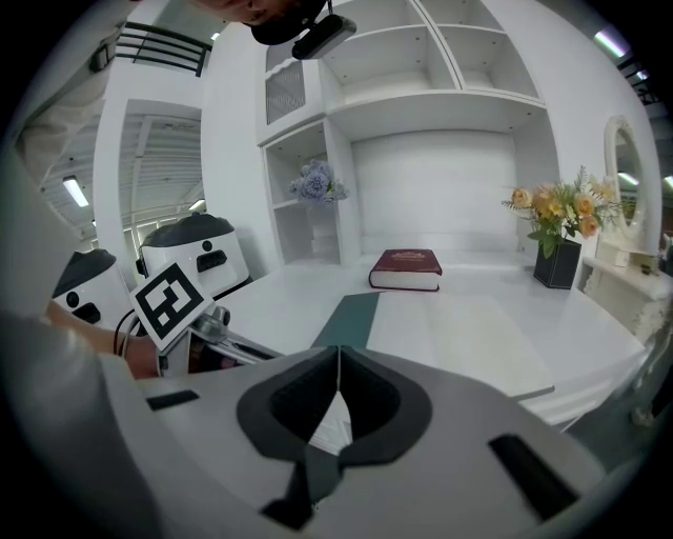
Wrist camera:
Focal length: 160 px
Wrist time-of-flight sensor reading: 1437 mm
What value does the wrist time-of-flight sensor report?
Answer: 1437 mm
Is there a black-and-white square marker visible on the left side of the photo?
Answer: Yes, a black-and-white square marker is visible on the left side.
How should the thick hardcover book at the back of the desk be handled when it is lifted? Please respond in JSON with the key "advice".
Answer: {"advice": "Grip the book firmly across both covers so that it remains closed, and lift it slowly while keeping it level."}
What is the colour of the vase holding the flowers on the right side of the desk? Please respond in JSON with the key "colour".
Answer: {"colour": "black"}
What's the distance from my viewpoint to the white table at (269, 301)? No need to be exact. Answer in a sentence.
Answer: From where the picture was taken, the white table at (269, 301) is about 368 millimetres away.
